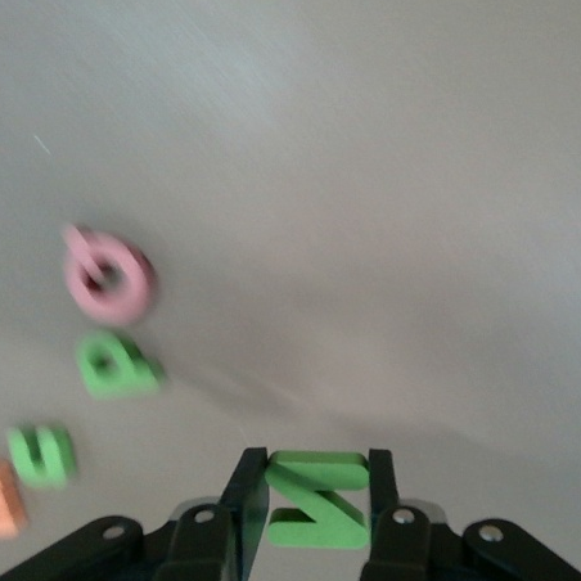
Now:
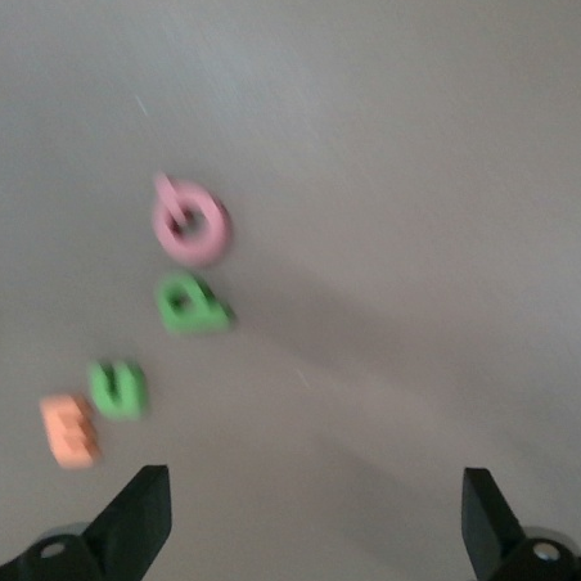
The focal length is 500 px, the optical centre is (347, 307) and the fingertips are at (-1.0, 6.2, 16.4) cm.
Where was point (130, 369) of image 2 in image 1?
[53, 433]
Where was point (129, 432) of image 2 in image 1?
[57, 496]
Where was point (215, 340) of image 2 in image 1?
[146, 400]
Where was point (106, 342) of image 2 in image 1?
[24, 406]
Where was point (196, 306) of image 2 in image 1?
[121, 368]
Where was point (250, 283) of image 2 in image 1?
[180, 339]
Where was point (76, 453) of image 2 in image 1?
out of view
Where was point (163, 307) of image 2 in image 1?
[86, 369]
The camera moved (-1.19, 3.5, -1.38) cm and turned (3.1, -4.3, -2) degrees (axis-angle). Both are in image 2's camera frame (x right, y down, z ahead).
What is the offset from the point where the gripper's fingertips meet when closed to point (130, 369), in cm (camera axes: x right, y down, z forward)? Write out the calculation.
Same point in image 1: (53, 433)
Lens distortion: small
With the camera's turn undone = (53, 433) rotated by (-3.1, 4.3, 2) degrees = (93, 447)
Shift in y = 447 - 369 = 78 px
Pixels from centre = 447 - 307 = 140 px
Depth = (focal length * move down - pixels from centre * move ahead) / shift = (500 * 3.5 - 140 * (-1.38)) / 78 = (1750 - (-193.2)) / 78 = 1943.2 / 78 = 24.9 cm
Right of the camera = (x - centre x) * depth / focal length = (130 - 347) * 24.9 / 500 = -10.8 cm
Down from the camera = (y - centre y) * depth / focal length = (369 - 307) * 24.9 / 500 = 3.1 cm
From the fingertips = (right, down, depth) - fingertips = (-10.8, 3.1, 24.9) - (-1.0, 6.2, 16.4) = (-9.8, -3.1, 8.5) cm
Would closing now pinch that exact spot? no
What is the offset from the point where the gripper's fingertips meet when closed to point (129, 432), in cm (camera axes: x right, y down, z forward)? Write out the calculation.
Same point in image 1: (57, 496)
Lens distortion: small
With the camera's turn undone = (57, 496) rotated by (-3.1, 4.3, 2) degrees = (93, 510)
Shift in y = 510 - 432 = 78 px
Pixels from centre = 510 - 307 = 203 px
Depth = (focal length * move down - pixels from centre * move ahead) / shift = (500 * 3.5 - 203 * (-1.38)) / 78 = (1750 - (-280.14)) / 78 = 2030.14 / 78 = 26.0 cm
Right of the camera = (x - centre x) * depth / focal length = (129 - 347) * 26.0 / 500 = -11.3 cm
Down from the camera = (y - centre y) * depth / focal length = (432 - 307) * 26.0 / 500 = 6.5 cm
From the fingertips = (right, down, depth) - fingertips = (-11.3, 6.5, 26.0) - (-1.0, 6.2, 16.4) = (-10.3, 0.3, 9.6) cm
Would closing now pinch that exact spot? no
